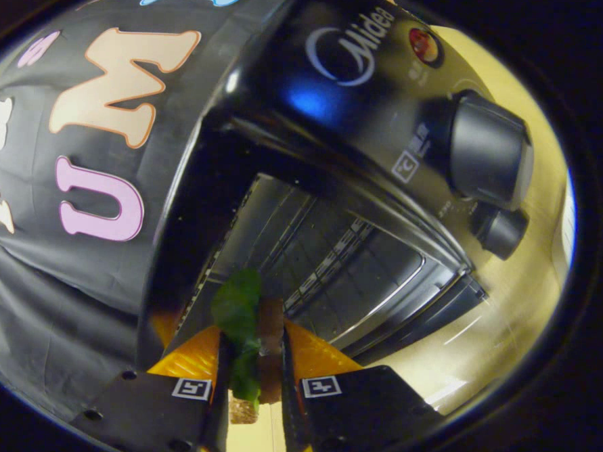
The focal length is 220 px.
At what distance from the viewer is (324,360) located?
8.7 centimetres

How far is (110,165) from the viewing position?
1.217 feet

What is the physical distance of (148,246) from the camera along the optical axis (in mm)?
564

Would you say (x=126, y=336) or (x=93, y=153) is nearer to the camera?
(x=93, y=153)

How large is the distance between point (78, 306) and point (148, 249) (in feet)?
1.353

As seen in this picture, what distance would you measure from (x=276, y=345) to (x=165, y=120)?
1.700 feet

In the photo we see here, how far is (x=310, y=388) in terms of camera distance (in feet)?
0.198

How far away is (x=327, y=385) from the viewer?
0.204 feet

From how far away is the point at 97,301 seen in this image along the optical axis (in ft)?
1.641

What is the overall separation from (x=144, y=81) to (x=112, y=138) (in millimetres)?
173

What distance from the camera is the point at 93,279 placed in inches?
19.49

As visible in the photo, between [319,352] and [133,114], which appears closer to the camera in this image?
[319,352]

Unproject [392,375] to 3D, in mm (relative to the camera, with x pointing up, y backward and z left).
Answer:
(-68, -65, -42)

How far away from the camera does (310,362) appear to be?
0.085m

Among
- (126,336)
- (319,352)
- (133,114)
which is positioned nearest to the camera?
(319,352)

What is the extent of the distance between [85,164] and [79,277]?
482mm

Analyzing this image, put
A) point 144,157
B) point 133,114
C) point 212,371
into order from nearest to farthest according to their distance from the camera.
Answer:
1. point 212,371
2. point 133,114
3. point 144,157

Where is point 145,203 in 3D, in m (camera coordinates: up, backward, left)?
(0.074, -0.480, 0.406)

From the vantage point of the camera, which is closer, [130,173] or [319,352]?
[319,352]

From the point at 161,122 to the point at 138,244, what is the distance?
0.429 m

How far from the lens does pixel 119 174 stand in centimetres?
39.8

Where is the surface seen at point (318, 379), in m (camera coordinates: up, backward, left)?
(-0.067, -0.066, -0.011)

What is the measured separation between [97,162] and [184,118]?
0.848ft
